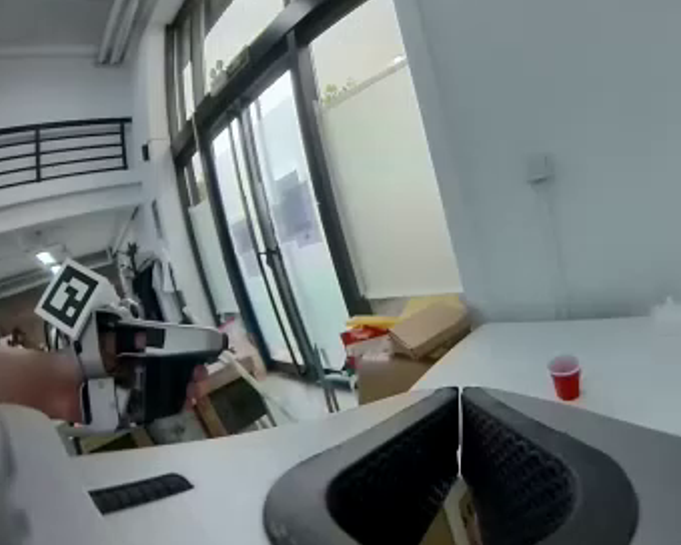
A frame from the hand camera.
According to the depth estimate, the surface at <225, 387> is 0.93 metres from the camera.
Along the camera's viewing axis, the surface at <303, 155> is 1.93 metres out.
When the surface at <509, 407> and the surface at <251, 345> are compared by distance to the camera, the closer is the surface at <509, 407>.
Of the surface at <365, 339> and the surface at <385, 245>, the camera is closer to the surface at <365, 339>.
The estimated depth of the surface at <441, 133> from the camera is 0.94 metres.
